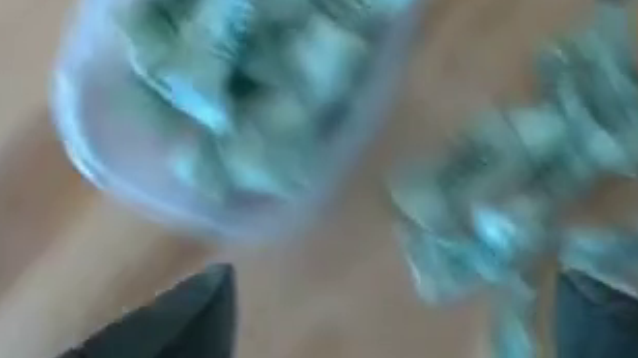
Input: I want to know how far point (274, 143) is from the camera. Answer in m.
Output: 0.244 meters
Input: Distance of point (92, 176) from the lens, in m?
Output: 0.258 meters
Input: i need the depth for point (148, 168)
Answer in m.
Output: 0.261 meters
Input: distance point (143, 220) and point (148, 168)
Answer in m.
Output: 0.020 meters
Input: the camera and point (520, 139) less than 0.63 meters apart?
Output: yes
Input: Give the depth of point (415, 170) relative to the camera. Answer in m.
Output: 0.267 meters
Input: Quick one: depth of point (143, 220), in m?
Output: 0.261 meters
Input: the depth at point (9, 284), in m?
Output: 0.257 meters
